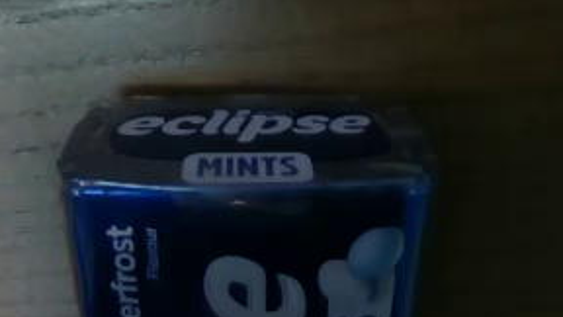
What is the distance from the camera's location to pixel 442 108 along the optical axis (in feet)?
0.275

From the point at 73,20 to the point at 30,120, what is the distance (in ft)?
0.050

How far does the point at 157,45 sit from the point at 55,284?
4.1 cm

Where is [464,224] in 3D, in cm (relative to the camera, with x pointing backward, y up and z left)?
(-9.1, -0.9, -2.6)

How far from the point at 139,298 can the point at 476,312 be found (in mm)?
56

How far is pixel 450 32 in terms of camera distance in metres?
0.079

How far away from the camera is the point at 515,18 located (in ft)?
0.258

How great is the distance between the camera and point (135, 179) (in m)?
0.062

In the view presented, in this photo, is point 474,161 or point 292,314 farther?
point 474,161

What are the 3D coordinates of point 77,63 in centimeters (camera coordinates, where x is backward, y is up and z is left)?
(-8.0, 1.2, 2.6)

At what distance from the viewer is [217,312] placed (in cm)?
6.6

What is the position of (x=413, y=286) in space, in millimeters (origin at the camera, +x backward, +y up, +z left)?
(-67, -13, -14)

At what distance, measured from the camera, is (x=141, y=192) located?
6.1cm

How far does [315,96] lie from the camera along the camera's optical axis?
8.0cm

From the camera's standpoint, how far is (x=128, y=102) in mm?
80

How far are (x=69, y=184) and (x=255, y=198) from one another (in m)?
0.019

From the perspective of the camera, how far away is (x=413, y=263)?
6.6cm

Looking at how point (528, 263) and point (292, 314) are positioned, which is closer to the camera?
point (292, 314)
